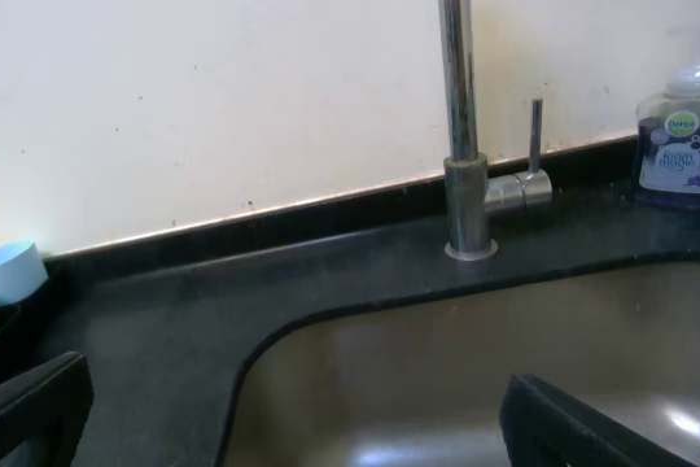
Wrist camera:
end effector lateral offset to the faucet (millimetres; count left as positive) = -160
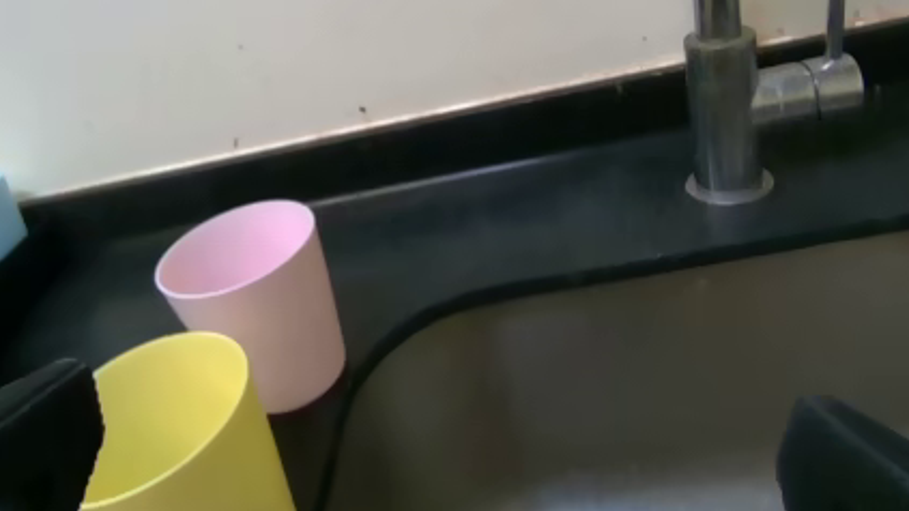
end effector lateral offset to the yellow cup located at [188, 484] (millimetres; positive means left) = +78
